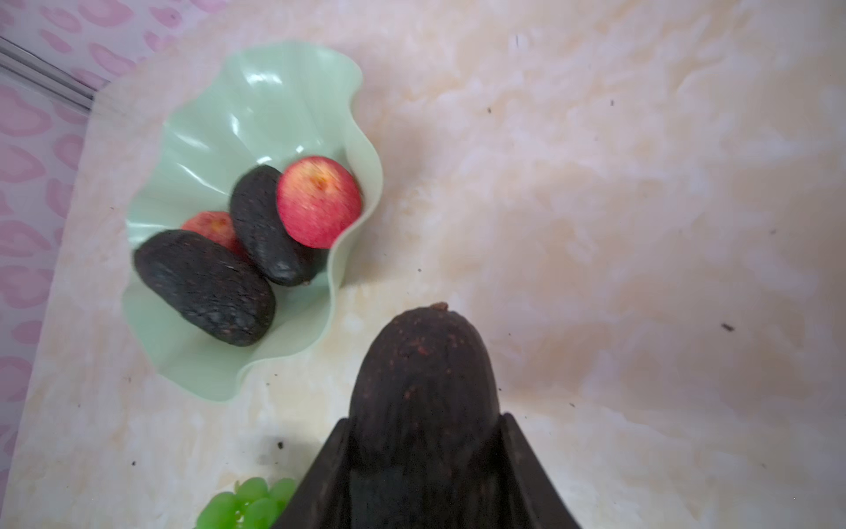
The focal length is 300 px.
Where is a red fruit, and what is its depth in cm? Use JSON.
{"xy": [318, 197], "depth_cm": 17.1}
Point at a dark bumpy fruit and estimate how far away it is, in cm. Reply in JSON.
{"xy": [207, 283], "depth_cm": 17.9}
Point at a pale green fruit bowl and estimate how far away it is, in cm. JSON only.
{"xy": [271, 114], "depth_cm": 24.0}
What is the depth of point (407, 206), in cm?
21.5
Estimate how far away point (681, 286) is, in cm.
14.6
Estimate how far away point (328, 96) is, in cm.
20.1
